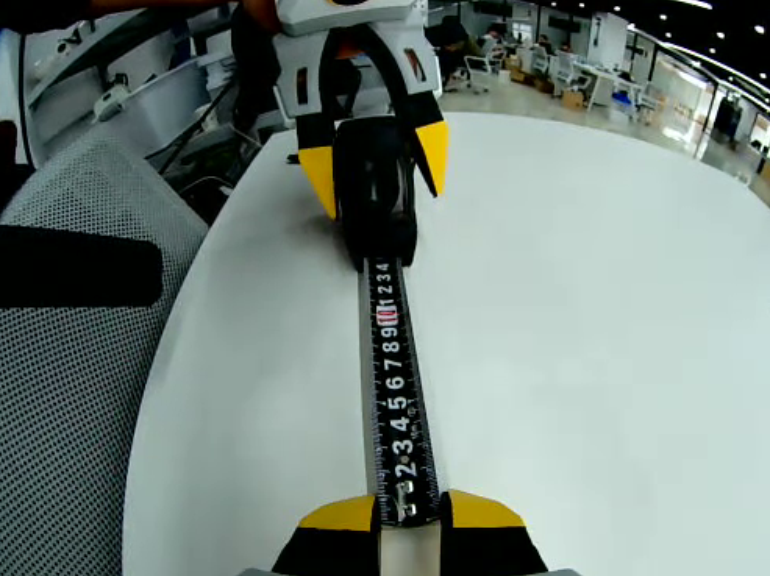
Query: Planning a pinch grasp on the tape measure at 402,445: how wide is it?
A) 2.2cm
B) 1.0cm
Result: A
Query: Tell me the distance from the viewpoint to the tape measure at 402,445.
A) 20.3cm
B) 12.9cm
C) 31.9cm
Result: B
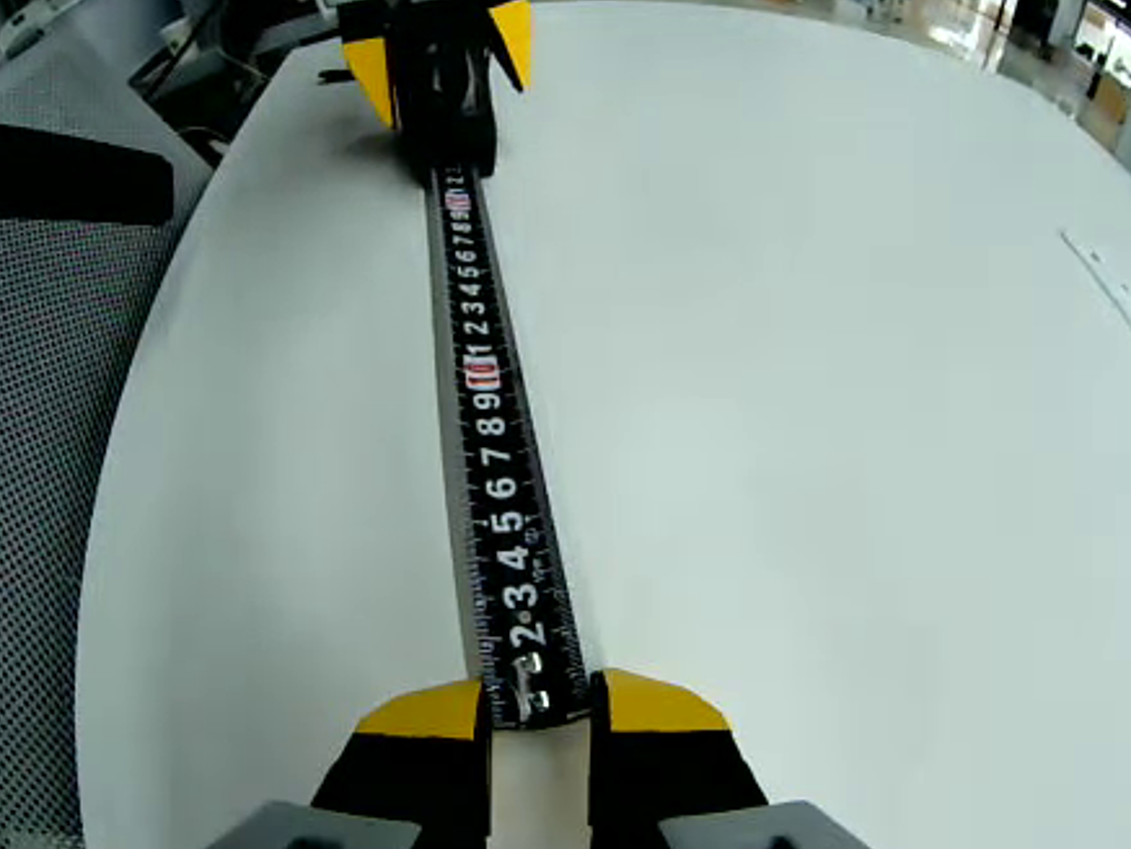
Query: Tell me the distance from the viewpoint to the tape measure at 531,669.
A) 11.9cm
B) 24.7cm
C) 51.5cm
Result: A
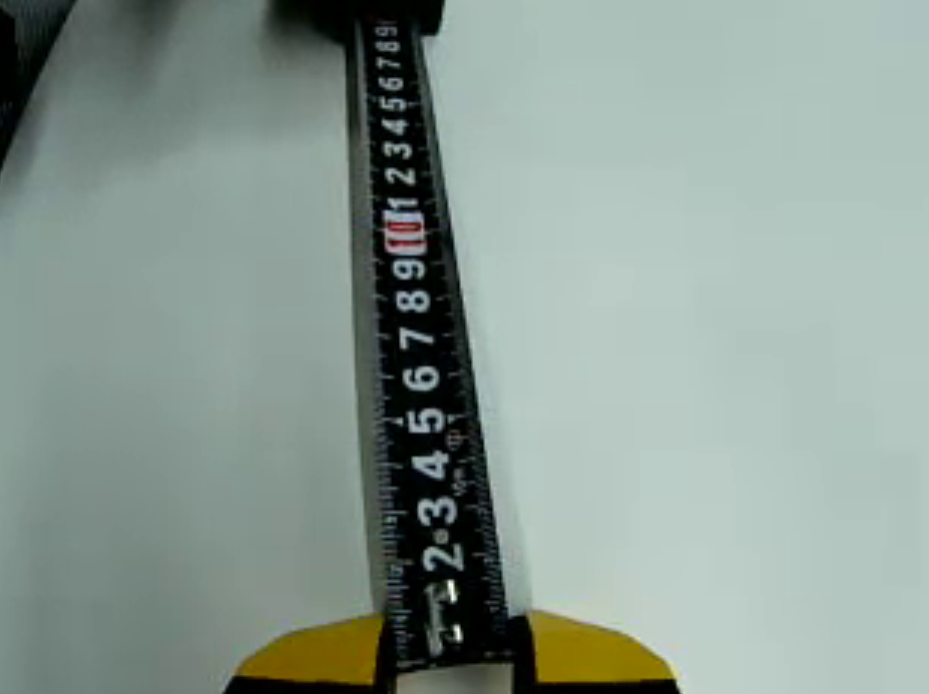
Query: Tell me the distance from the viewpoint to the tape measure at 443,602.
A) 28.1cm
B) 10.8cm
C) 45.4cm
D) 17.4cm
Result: B
